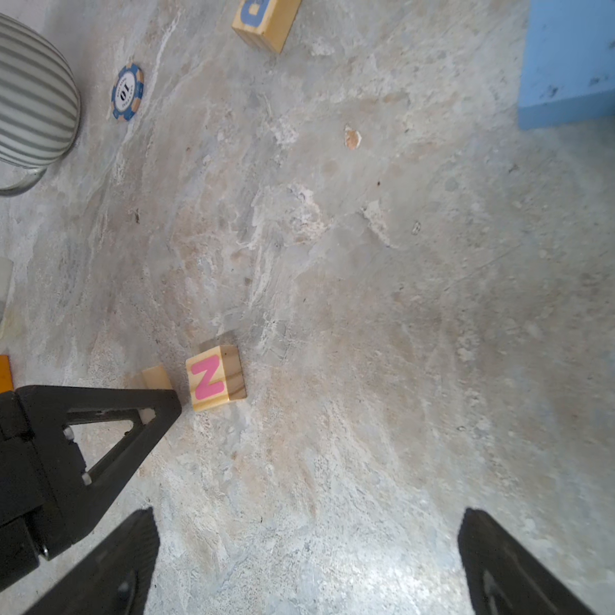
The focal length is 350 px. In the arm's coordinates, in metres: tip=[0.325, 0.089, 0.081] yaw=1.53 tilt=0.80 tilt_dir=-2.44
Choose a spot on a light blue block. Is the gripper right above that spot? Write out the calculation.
Light blue block: pixel (578, 65)
Where the gripper would land: (389, 469)
Offset right in the picture ≈ 0.071 m
Offset up in the picture ≈ 0.130 m
Picture right, in the arm's axes = (cos(yaw), sin(yaw)) = (cos(1.53), sin(1.53)) = (0.041, 0.999)
Picture up, in the arm's axes = (-sin(yaw), cos(yaw)) = (-0.999, 0.041)
Move = offset right × picture right + offset up × picture up = 0.071 × (0.041, 0.999) + 0.130 × (-0.999, 0.041) = (-0.127, 0.076) m
New position = tip + move = (0.325, 0.089) + (-0.127, 0.076) = (0.198, 0.165) m
Distance to move = √((-0.127)² + 0.076²) = 0.148 m
Lined up (within 0.02 m)? 0.148 ≥ 0.02, so no
